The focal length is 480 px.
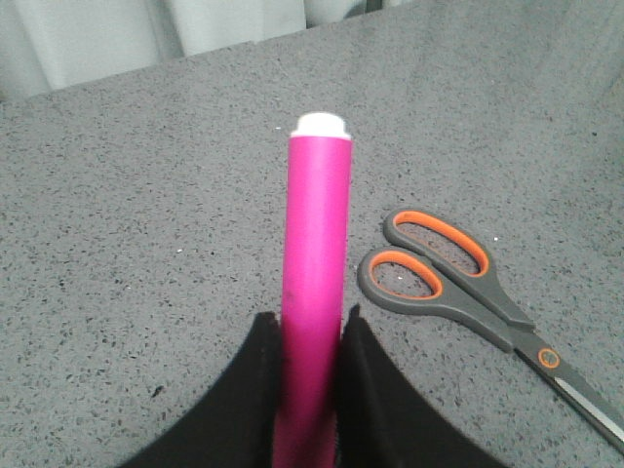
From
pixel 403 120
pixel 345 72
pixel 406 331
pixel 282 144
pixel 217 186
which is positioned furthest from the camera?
pixel 345 72

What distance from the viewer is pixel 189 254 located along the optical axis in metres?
0.291

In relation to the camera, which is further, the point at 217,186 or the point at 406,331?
the point at 217,186

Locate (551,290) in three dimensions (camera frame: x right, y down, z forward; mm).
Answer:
(145, 46, 295)

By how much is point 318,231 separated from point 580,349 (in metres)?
0.236

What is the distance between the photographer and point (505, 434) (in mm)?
236

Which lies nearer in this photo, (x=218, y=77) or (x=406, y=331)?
(x=406, y=331)

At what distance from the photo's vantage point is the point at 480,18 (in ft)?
1.715

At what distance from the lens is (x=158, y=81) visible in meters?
0.403

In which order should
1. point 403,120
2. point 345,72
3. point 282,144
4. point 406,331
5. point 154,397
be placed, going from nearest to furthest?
point 154,397, point 406,331, point 282,144, point 403,120, point 345,72

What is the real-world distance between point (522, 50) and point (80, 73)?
0.410 meters

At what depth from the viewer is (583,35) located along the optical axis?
0.512m

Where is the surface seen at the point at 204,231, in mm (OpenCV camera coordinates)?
(-69, 11, 304)

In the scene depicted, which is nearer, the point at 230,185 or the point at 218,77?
the point at 230,185

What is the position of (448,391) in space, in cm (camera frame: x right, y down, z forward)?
(7.0, 9.1, 24.8)

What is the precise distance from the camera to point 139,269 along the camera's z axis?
28.2 cm

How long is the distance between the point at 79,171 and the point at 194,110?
99 mm

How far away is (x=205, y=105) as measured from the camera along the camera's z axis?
0.388 m

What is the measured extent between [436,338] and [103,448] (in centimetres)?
17.3

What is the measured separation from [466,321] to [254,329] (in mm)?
196

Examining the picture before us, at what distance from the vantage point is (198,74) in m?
0.415

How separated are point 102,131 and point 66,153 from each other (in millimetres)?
31

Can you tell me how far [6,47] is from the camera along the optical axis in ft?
1.200
